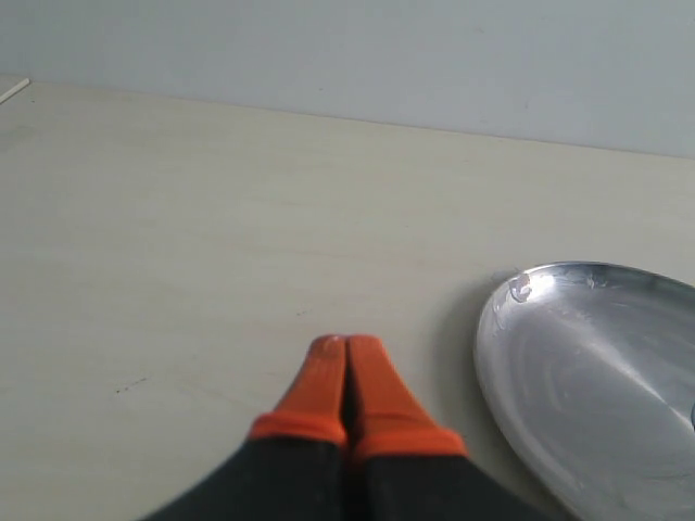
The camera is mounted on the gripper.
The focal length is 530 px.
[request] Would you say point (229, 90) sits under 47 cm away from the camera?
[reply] No
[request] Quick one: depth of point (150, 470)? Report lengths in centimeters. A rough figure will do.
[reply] Close to 27 cm.
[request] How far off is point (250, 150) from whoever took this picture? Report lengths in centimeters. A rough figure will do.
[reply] 56 cm or so.
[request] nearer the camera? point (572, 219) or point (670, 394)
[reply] Point (670, 394) is nearer the lens.
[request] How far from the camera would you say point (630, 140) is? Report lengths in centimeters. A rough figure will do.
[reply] I'd estimate 67 cm.
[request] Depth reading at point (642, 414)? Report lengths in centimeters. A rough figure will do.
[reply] It's roughly 33 cm from the lens.
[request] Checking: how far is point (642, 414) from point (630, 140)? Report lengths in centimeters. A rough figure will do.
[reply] approx 45 cm
